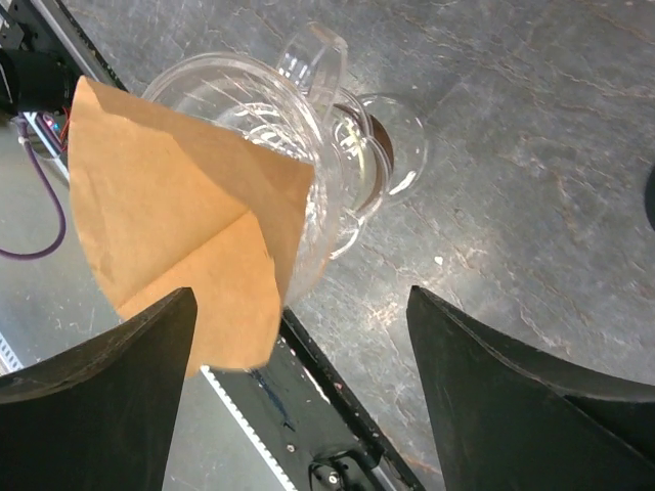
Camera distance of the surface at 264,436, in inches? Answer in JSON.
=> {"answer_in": 19.2}
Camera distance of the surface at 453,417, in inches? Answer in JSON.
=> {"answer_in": 4.2}
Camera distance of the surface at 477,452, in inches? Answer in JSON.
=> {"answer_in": 3.7}
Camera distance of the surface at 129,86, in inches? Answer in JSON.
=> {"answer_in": 17.6}
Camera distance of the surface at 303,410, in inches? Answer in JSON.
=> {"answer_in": 18.1}
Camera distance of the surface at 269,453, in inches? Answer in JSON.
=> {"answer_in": 19.5}
